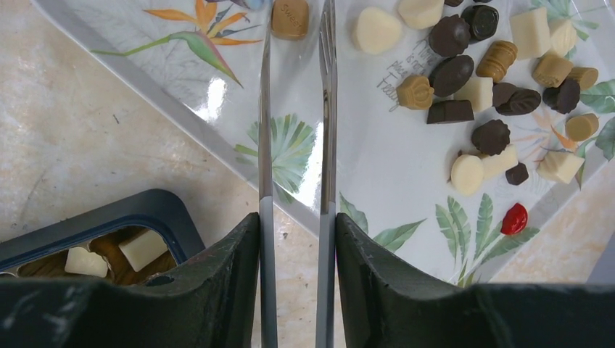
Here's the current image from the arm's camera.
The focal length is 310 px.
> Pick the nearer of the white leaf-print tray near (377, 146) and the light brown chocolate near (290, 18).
The light brown chocolate is nearer the lens.
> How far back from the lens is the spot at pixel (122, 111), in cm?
The spot at pixel (122, 111) sits about 22.1cm away.
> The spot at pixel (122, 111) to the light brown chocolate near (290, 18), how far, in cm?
roughly 13.5cm
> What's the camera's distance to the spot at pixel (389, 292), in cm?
That's 6.3cm.
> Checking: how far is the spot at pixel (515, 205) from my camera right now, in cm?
It's 31.3cm away.
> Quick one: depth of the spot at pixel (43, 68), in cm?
The spot at pixel (43, 68) sits about 20.4cm away.
